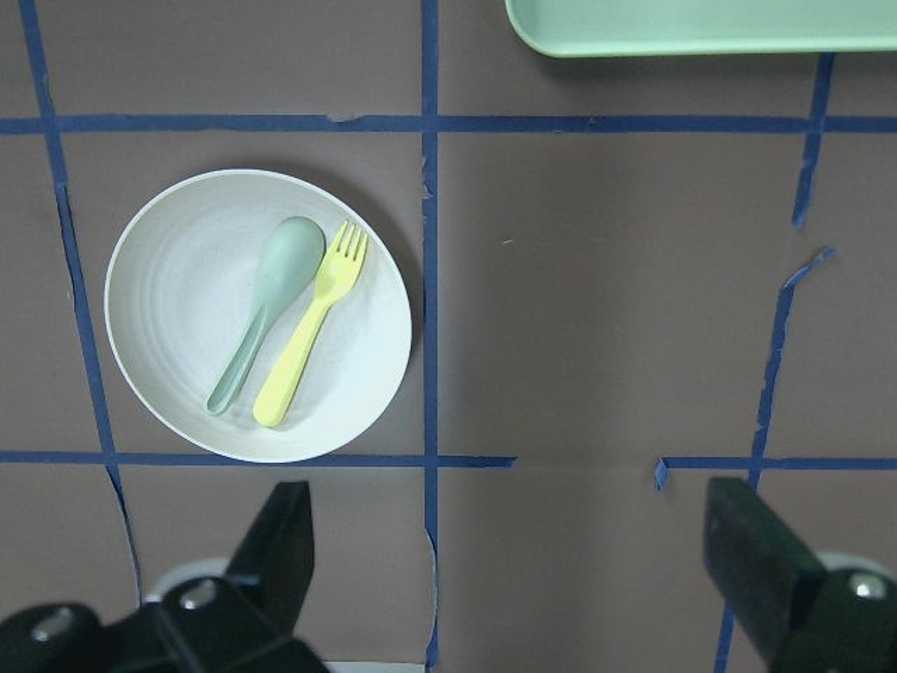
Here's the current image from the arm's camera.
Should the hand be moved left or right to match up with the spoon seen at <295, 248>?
Measured against the claw, the spoon seen at <295, 248> lies left.
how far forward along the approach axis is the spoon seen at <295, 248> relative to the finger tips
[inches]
Depth-wise, along the approach, the spoon seen at <295, 248> lies in front of the fingers by 10.6 in.
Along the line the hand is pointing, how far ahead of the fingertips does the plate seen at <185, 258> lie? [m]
Along where the gripper points, the separation between its tips and the plate seen at <185, 258> is 0.284 m.
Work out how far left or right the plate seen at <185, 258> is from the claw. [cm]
Relative to the jaws, the side-to-side position of the plate seen at <185, 258> is 20.0 cm to the left.
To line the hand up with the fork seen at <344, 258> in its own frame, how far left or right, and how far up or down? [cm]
To center the fork seen at <344, 258> on the tool axis, the gripper moves 9.3 cm to the left and 3.2 cm up.
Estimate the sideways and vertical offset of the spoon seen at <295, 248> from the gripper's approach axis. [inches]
To line the gripper up with the spoon seen at <295, 248> in its own frame, it should move 4.8 in to the left and 1.5 in up.
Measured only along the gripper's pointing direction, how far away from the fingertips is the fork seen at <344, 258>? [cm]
Along the gripper's pointing direction, the fork seen at <344, 258> lies ahead of the fingertips by 27.4 cm.
